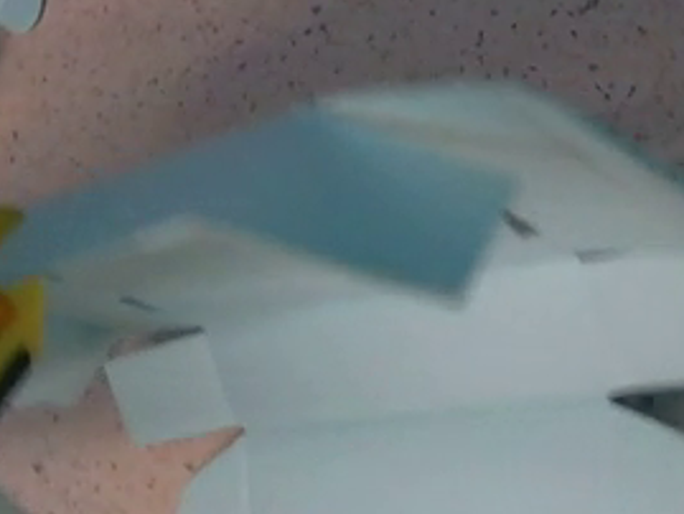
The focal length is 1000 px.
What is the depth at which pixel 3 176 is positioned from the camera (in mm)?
465

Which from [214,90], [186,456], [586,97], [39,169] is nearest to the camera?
[586,97]

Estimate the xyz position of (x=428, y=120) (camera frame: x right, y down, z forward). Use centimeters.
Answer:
(1.6, -2.5, 18.4)

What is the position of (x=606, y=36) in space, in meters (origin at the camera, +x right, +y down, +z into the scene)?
(0.085, -0.071, 0.320)

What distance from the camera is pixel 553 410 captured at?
0.990 feet

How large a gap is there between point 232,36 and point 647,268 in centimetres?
21.0

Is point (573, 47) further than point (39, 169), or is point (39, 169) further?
point (39, 169)

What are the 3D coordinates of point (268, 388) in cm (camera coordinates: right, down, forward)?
(-2.6, 4.6, 35.0)

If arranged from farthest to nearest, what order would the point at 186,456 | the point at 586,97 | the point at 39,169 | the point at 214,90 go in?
1. the point at 39,169
2. the point at 214,90
3. the point at 186,456
4. the point at 586,97

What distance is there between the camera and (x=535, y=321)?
0.288 metres

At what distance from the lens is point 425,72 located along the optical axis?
35.4 centimetres

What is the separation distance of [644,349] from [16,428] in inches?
10.92

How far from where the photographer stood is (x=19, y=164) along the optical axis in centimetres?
46.1

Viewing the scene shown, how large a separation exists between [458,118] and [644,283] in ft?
0.346

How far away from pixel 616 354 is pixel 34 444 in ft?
0.845

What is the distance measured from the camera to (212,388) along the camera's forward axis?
36.3 cm

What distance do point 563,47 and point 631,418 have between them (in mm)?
122

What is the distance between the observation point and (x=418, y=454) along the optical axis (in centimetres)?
32.3

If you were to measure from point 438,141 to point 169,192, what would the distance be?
0.169 feet

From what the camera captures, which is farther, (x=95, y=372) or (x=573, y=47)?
(x=95, y=372)

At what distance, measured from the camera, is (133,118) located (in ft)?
1.399

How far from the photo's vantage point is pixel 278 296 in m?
0.329

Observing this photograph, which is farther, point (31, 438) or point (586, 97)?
point (31, 438)
